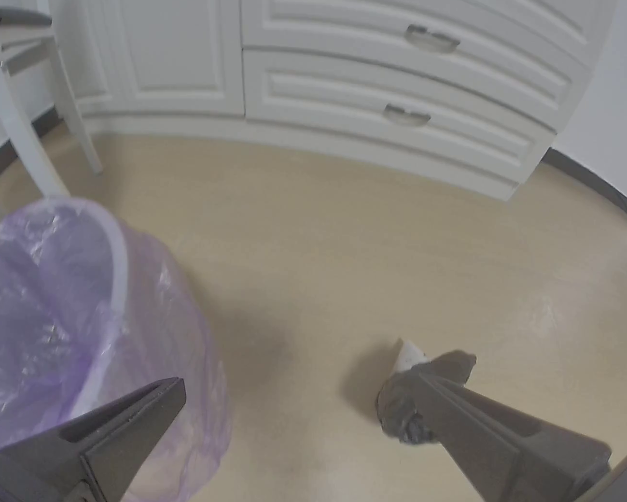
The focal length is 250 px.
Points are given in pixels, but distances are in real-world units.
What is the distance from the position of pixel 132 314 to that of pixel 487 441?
16.5cm

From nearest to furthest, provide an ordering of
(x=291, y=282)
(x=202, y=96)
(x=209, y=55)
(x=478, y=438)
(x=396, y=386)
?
(x=478, y=438)
(x=396, y=386)
(x=291, y=282)
(x=209, y=55)
(x=202, y=96)

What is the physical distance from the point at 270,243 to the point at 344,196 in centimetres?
21.8

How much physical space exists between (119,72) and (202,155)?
376 mm

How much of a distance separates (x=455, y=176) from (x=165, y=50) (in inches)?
33.06

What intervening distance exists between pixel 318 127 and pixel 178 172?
0.376 meters

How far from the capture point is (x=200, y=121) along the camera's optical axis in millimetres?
633

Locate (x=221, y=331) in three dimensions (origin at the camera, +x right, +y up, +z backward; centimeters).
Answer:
(-13.6, -12.0, -34.9)

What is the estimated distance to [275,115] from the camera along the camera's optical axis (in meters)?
0.593

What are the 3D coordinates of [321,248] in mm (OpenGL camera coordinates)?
(15, 5, -467)

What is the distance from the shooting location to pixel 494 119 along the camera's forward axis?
484mm

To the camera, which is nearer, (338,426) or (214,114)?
(338,426)

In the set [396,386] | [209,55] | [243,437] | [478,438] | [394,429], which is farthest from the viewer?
[209,55]

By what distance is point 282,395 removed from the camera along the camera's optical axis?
12.07 inches

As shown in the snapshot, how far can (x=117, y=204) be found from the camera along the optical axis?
0.476m

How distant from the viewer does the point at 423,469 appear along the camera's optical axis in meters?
0.260

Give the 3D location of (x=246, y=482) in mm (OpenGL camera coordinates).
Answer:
(-78, -287, -232)

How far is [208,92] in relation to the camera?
0.555 metres

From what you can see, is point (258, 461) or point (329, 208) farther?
point (329, 208)

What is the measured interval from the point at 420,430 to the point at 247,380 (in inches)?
8.98

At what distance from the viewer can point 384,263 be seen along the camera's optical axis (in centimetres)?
46.4

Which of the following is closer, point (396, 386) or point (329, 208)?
point (396, 386)

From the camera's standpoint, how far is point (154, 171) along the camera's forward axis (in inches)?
22.05
